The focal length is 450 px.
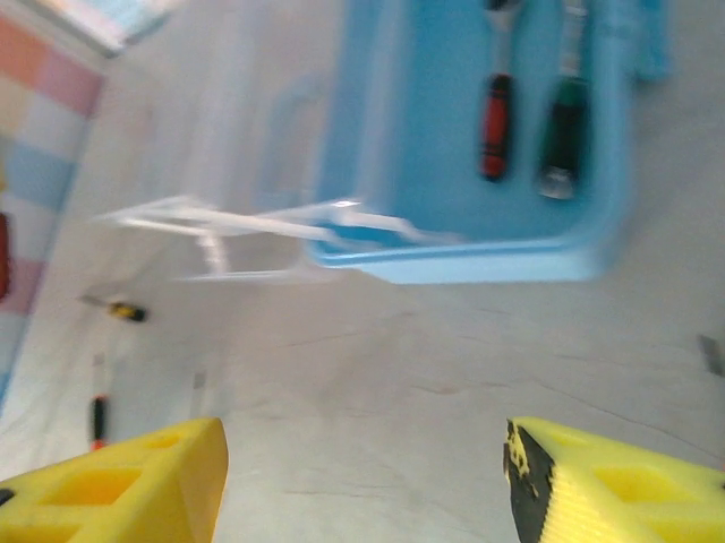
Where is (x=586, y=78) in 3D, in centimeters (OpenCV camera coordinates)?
(12.3, -10.4, 23.6)

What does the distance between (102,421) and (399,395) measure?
338 mm

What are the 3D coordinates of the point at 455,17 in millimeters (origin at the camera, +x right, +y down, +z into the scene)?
(71, -185, 319)

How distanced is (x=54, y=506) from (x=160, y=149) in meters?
0.557

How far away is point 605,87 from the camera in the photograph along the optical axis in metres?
0.174

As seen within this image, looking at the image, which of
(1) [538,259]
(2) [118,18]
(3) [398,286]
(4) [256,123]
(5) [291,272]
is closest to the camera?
(1) [538,259]

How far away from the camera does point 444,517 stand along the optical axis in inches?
9.16

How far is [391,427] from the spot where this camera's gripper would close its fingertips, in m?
0.183

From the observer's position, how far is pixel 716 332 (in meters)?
0.189

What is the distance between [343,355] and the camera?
0.300m

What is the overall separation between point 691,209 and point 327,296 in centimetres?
21.7

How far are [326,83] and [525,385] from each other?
296 millimetres

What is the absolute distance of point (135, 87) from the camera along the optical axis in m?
0.653

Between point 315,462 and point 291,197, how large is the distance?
7.87 inches

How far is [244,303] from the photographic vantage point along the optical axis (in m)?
0.374

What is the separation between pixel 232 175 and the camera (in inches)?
17.28

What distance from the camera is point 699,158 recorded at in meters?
0.210

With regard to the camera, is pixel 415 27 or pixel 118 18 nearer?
pixel 415 27

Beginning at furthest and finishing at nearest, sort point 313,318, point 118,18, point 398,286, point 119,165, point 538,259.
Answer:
point 118,18, point 119,165, point 313,318, point 398,286, point 538,259

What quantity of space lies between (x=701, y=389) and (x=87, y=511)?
223mm

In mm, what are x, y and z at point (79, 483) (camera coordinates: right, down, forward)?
(-43, 33, 69)

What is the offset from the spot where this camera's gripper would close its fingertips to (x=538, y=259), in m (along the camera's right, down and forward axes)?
(0.070, -0.040, 0.083)

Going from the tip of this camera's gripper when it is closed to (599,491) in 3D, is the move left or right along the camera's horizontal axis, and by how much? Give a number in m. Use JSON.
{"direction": "right", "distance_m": 0.032}

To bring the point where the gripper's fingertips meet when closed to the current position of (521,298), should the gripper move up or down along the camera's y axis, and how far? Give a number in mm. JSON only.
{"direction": "up", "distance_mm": 21}

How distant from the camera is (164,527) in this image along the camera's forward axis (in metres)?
0.067

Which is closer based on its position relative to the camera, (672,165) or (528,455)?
(528,455)

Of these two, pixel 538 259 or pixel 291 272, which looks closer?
pixel 538 259
